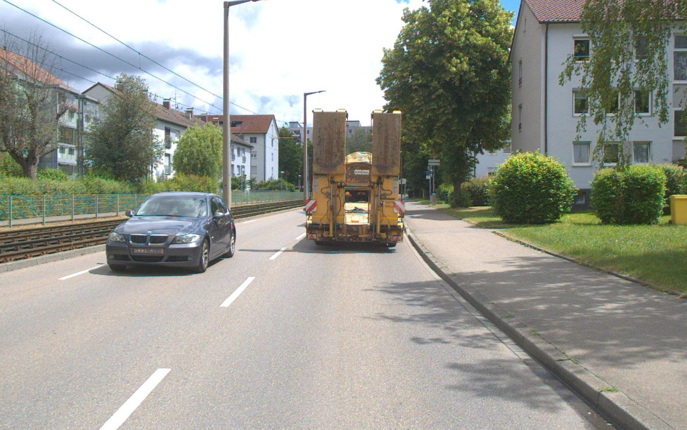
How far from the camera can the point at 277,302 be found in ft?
30.2

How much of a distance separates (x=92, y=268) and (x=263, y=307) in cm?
492

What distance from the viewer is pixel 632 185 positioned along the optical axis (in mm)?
25182

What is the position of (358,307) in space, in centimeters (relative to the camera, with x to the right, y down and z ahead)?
(20, 116, 883)

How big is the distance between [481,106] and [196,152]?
34183 mm

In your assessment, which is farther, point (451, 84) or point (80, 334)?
point (451, 84)

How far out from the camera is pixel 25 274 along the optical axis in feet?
36.6

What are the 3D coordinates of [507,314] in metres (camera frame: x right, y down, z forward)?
(1.97, 1.14, 8.05)

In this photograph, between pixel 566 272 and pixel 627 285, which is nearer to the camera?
pixel 627 285

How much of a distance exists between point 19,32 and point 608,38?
2944cm

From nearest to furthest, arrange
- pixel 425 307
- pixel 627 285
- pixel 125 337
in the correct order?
pixel 125 337
pixel 425 307
pixel 627 285

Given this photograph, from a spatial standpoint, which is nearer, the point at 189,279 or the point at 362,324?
the point at 362,324

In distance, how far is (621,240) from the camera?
50.4 ft

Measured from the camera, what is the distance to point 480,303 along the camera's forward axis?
9.30 meters

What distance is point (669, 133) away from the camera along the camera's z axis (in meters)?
33.6

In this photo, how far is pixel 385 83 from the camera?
47.3m

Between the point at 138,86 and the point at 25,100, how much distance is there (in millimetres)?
9704

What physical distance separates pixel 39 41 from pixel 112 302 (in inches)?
1152

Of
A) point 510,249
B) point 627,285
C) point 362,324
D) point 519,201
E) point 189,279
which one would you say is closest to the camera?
point 362,324

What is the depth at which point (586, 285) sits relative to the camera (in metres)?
9.96

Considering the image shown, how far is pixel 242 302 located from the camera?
9011mm

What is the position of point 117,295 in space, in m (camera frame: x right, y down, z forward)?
(-3.15, 1.07, 9.38)

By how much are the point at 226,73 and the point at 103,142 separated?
16.6 metres
